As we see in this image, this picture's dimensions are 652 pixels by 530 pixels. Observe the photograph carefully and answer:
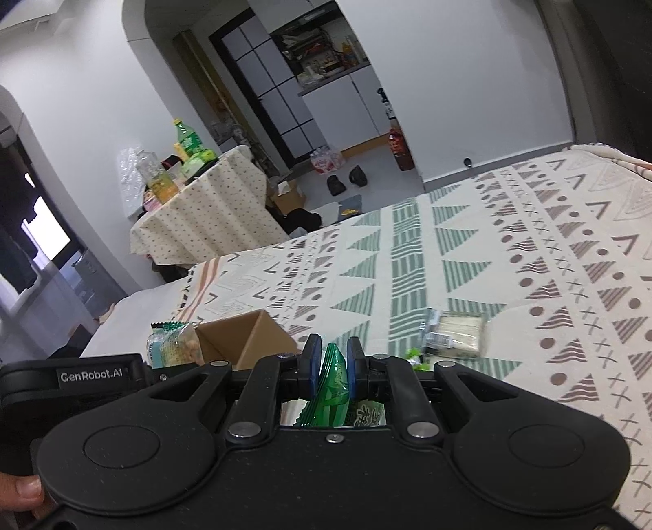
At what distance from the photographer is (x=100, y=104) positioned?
51.54 inches

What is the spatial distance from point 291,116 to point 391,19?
7.177ft

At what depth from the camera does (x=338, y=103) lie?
2.38m

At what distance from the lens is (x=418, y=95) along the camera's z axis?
1.23 meters

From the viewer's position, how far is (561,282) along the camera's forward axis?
0.955ft

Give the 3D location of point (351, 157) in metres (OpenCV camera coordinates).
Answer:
(0.146, -1.001, 2.635)

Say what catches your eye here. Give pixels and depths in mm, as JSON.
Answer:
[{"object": "thin green packet", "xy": [332, 387], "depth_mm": 115}, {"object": "pastry", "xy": [175, 347], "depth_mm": 188}, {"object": "pale wafer pack", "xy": [457, 332], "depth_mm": 302}, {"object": "patterned cloth", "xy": [530, 265], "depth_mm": 336}]

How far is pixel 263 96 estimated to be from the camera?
2884 millimetres

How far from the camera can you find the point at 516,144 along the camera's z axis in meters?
1.25

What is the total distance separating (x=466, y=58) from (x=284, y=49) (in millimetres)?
2180

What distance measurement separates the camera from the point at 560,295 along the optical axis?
281 millimetres

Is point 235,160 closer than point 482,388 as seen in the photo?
No

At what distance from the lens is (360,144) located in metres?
2.60

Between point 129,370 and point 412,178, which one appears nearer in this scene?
point 129,370

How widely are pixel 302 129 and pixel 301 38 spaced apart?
1.04 metres

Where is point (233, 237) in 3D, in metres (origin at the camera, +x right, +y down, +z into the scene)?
(-0.352, -0.106, 1.014)

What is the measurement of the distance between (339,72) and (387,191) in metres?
1.41

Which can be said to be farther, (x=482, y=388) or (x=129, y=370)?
(x=129, y=370)
